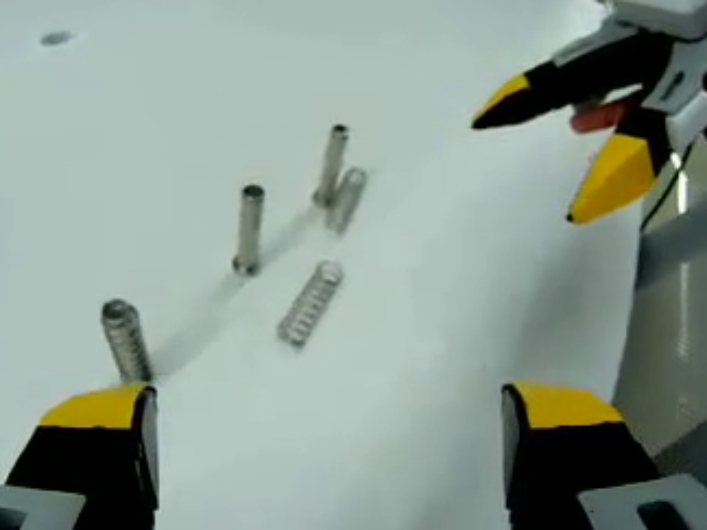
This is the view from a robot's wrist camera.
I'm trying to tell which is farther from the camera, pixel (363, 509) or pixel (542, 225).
pixel (542, 225)
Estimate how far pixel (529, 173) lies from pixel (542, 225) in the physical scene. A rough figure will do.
7cm
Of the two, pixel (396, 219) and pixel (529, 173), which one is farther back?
pixel (529, 173)
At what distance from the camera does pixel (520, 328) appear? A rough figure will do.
28cm
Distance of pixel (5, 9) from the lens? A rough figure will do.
41cm
